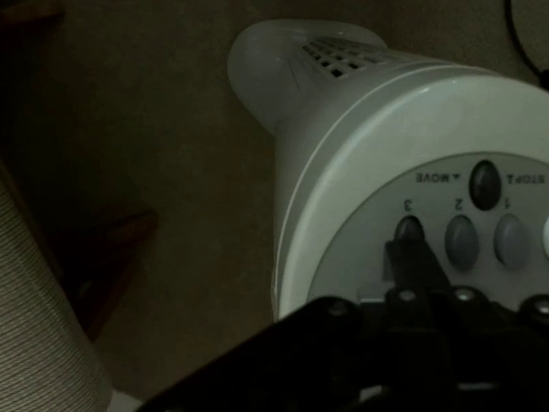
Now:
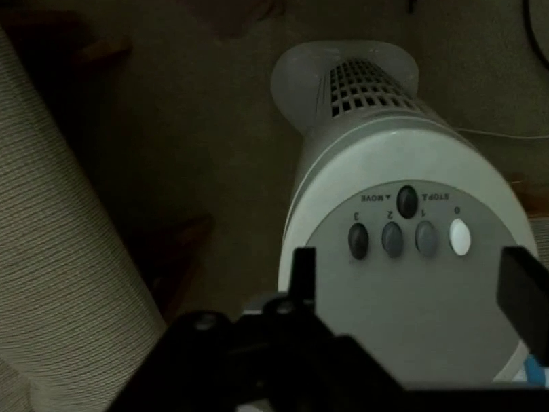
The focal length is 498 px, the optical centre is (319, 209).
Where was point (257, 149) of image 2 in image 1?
[209, 139]
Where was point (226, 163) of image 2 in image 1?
[173, 153]
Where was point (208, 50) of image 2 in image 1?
[156, 22]
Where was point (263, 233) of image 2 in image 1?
[213, 233]
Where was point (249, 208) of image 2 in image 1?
[198, 205]
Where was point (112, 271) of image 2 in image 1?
[15, 271]
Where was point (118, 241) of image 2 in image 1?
[26, 233]
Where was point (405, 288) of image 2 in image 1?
hidden
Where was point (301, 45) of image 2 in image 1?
[263, 23]
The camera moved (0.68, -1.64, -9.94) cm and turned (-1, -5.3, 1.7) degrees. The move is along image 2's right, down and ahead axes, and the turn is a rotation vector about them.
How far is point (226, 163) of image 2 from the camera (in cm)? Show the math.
In image 1: (173, 153)
Lens distortion: small
Corrected for the turn = (173, 153) rotated by (1, 5.3, -1.7) degrees = (220, 149)
Disparity in y = 149 - 163 = -14 px
Pixels from centre = 149 - 209 = -60 px
Depth = (focal length · move down - pixels from centre · move ahead) / disparity = (498 · (-1.64) - (-60) · (-9.94)) / (-14) = (-816.72 - 596.4) / (-14) = -1413.12 / (-14) = 100.9 cm
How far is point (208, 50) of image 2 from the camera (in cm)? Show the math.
In image 1: (156, 22)
Lens distortion: small
Corrected for the turn = (156, 22) rotated by (1, 5.3, -1.7) degrees = (199, 21)
Disparity in y = 21 - 50 = -29 px
Pixels from centre = 21 - 209 = -188 px
Depth = (focal length · move down - pixels from centre · move ahead) / disparity = (498 · (-1.64) - (-188) · (-9.94)) / (-29) = (-816.72 - 1868.72) / (-29) = -2685.44 / (-29) = 92.6 cm
